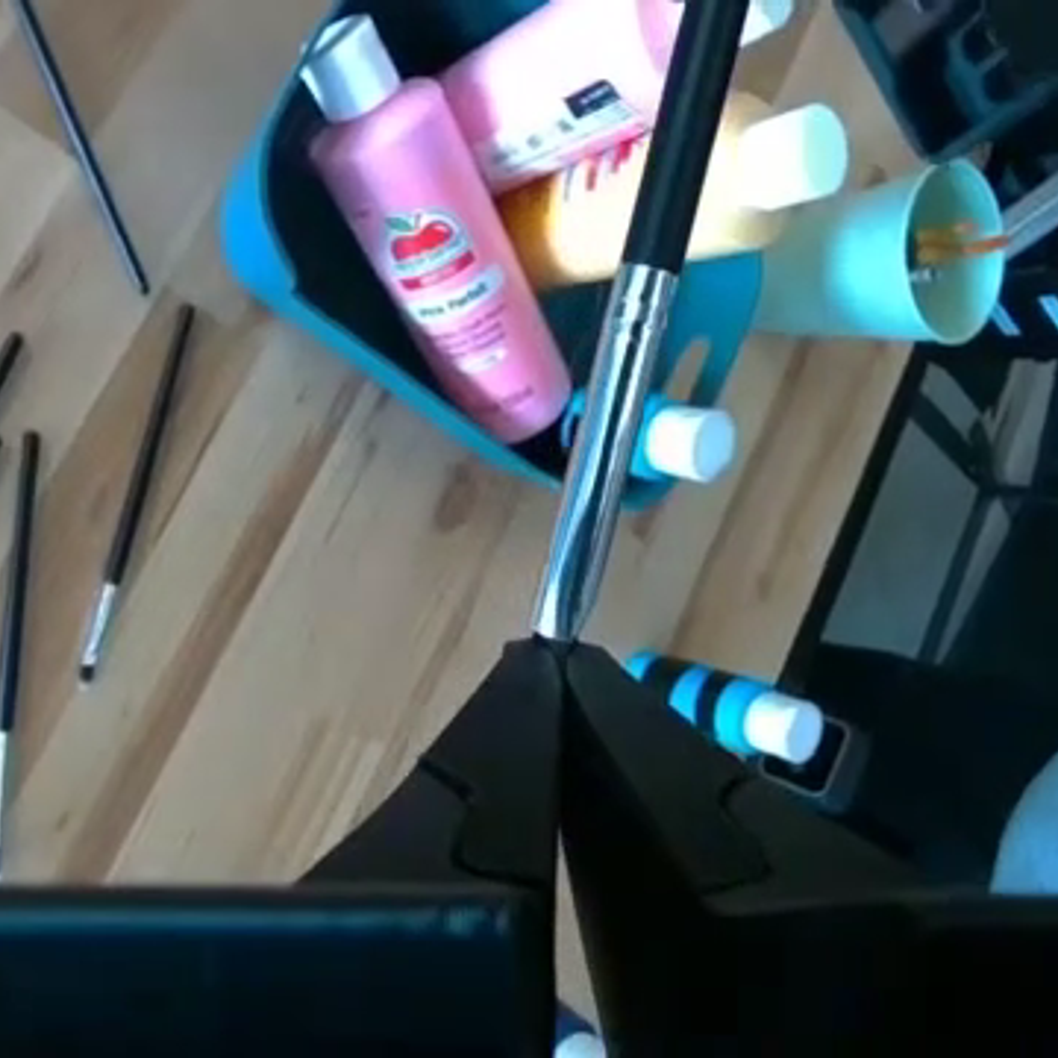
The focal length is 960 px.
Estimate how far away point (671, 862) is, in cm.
6.2
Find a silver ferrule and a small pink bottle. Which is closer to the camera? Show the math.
Silver ferrule: pixel (648, 283), depth: about 10.7 cm
Small pink bottle: pixel (392, 160), depth: about 30.7 cm
Comparison: 10.7 < 30.7
Closer: silver ferrule
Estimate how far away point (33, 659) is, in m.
0.333
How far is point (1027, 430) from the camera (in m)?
2.320
